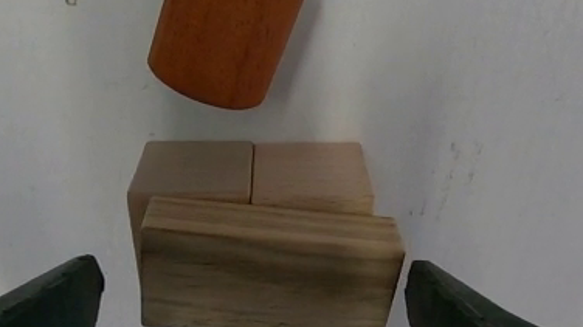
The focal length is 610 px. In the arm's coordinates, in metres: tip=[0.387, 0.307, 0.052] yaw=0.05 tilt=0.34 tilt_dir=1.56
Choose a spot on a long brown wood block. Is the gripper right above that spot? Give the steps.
Long brown wood block: at (269, 271)
Going straight down, the gripper lands at: (251, 270)
Offset right in the picture ≈ 0.004 m
Offset up in the picture ≈ 0.007 m
Picture right, in the arm's axes = (cos(yaw), sin(yaw)) = (cos(0.05), sin(0.05)) = (0.999, 0.050)
Picture up, in the arm's axes = (-sin(yaw), cos(yaw)) = (-0.050, 0.999)
Move = offset right * picture right + offset up * picture up = 0.004 * (0.999, 0.050) + 0.007 * (-0.050, 0.999) = (0.004, 0.007) m
New position = tip + move = (0.387, 0.307) + (0.004, 0.007) = (0.391, 0.314) m
Length of the move = sqrt(0.004^2 + 0.007^2) = 0.008 m
Lined up (within 0.02 m)? 0.008 < 0.02, so yes
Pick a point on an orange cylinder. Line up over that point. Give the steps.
Orange cylinder: at (231, 8)
Going straight down, the gripper lands at: (251, 270)
Offset right in the picture ≈ -0.003 m
Offset up in the picture ≈ 0.061 m
Picture right, in the arm's axes = (cos(yaw), sin(yaw)) = (cos(0.05), sin(0.05)) = (0.999, 0.050)
Picture up, in the arm's axes = (-sin(yaw), cos(yaw)) = (-0.050, 0.999)
Move = offset right * picture right + offset up * picture up = -0.003 * (0.999, 0.050) + 0.061 * (-0.050, 0.999) = (-0.006, 0.061) m
New position = tip + move = (0.387, 0.307) + (-0.006, 0.061) = (0.381, 0.368) m
Length of the move = sqrt((-0.006)^2 + 0.061^2) = 0.061 m
Already lined up (within 0.02 m)? 0.061 >= 0.02, so no
